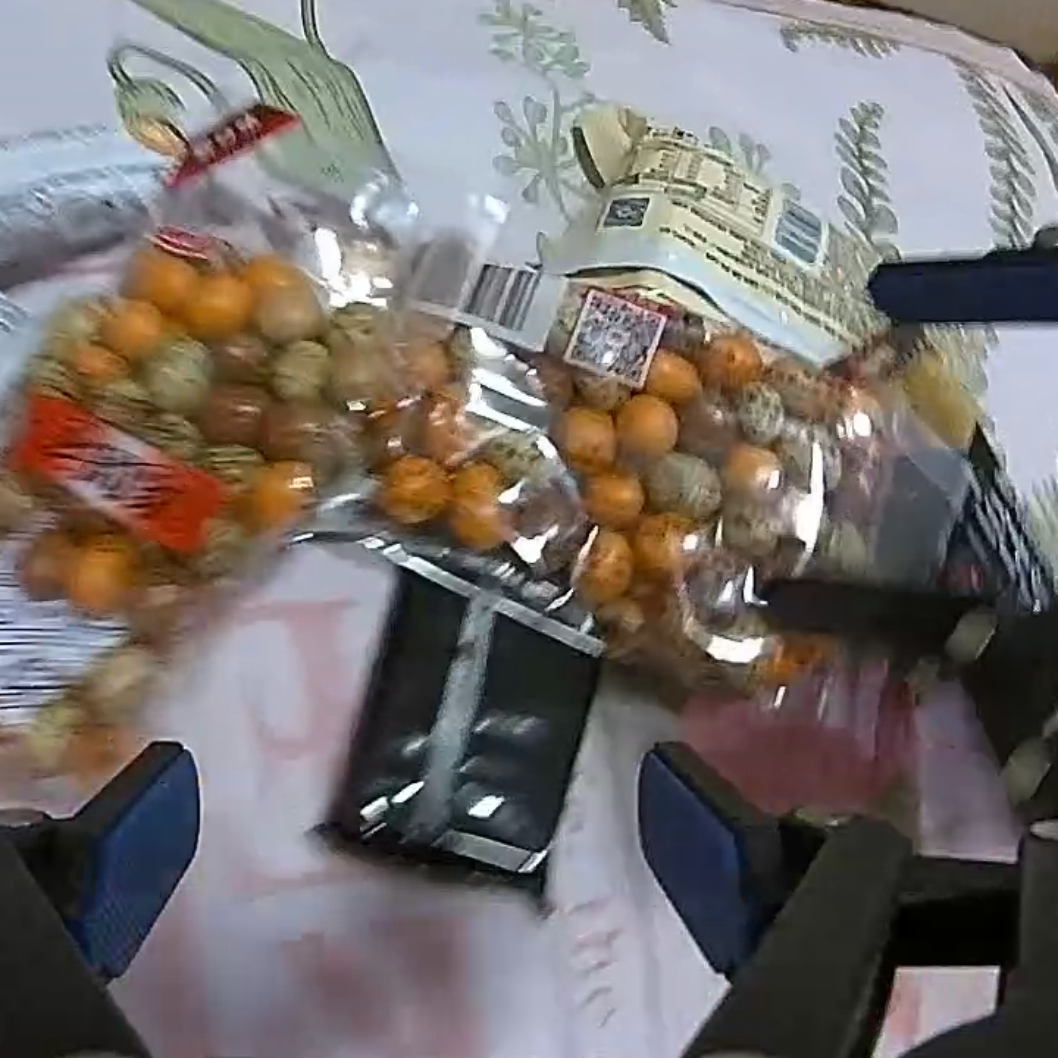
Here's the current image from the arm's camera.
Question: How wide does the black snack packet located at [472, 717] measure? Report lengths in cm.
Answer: about 5.1 cm

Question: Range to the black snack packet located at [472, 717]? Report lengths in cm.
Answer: about 25.5 cm

